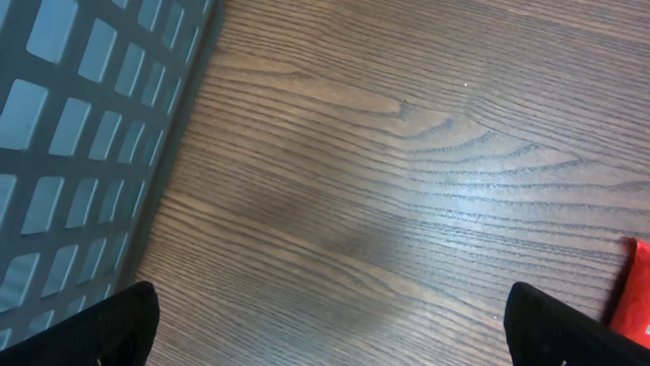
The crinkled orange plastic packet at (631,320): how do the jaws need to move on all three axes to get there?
Using the gripper's own axes, the move from the fingertips to the crinkled orange plastic packet at (631,320) is 19.5cm to the right, 9.8cm down and 7.9cm forward.
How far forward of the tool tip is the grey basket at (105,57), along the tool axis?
Moving straight along its axis, the tool tip reaches the level of the grey basket at (105,57) after 8.5cm.
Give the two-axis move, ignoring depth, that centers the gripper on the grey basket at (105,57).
To aim the arm at the grey basket at (105,57), jog it 9.9cm to the left and 5.9cm up.
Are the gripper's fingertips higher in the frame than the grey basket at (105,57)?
No.
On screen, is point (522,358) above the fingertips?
No.
